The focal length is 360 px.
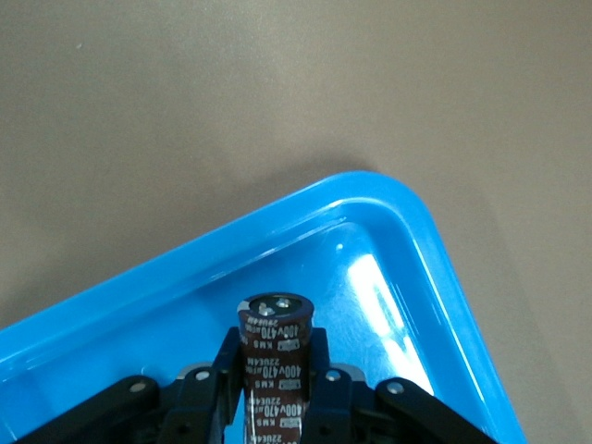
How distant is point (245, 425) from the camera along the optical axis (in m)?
0.14

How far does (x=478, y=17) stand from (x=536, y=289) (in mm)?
145

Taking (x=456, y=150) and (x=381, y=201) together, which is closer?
(x=381, y=201)

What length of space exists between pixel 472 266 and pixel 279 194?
0.11 meters

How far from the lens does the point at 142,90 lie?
17.5cm

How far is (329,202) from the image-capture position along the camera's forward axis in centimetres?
15.0

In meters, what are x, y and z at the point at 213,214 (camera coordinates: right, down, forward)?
(-0.043, -0.006, 0.182)

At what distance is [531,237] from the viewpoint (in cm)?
19.0

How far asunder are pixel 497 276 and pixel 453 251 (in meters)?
0.03

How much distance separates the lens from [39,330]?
0.492ft

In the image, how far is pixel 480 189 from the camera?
18.6cm

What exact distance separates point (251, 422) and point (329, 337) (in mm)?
65

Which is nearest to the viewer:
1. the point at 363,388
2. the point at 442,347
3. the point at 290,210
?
the point at 363,388

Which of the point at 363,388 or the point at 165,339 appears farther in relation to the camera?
the point at 165,339

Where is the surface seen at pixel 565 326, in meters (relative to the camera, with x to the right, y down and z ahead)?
(0.146, 0.055, 0.195)

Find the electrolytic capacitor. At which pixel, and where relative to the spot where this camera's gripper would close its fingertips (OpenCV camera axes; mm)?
[275, 357], offset (2, -15, -37)

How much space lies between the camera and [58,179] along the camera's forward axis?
177 millimetres

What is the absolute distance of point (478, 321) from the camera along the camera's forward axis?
193mm
